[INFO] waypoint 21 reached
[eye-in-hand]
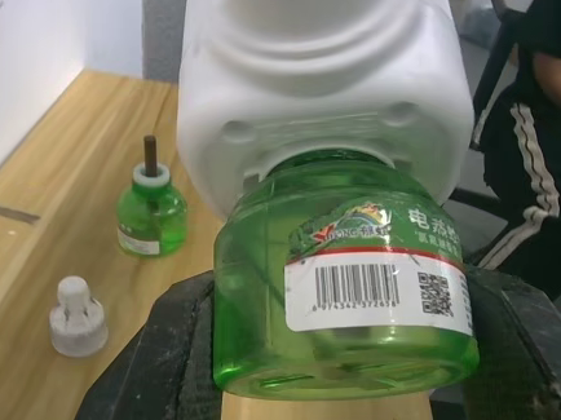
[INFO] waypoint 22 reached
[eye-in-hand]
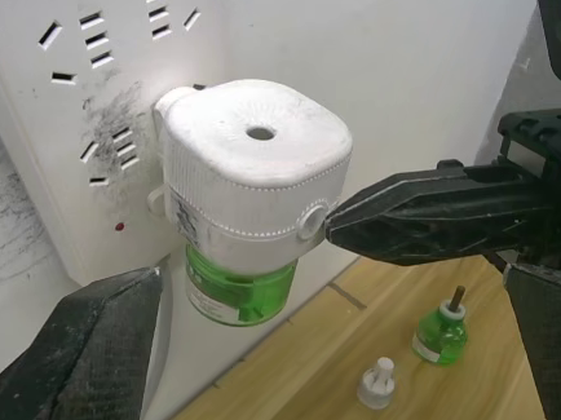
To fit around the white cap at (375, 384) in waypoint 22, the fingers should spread 1.0 inches.
